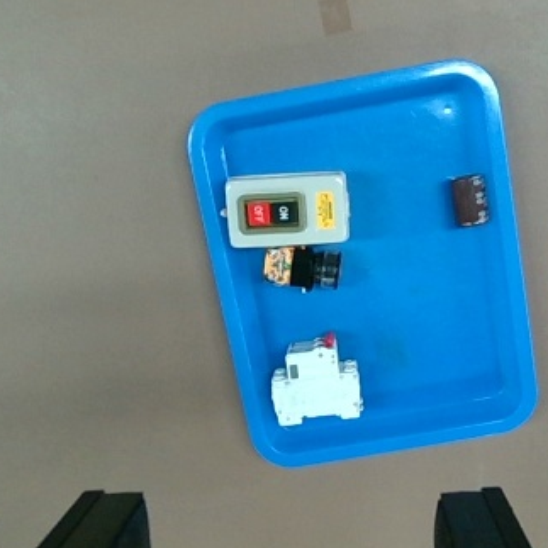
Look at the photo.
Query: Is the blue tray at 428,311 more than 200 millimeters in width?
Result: yes
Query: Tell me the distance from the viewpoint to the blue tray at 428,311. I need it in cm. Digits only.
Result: 61
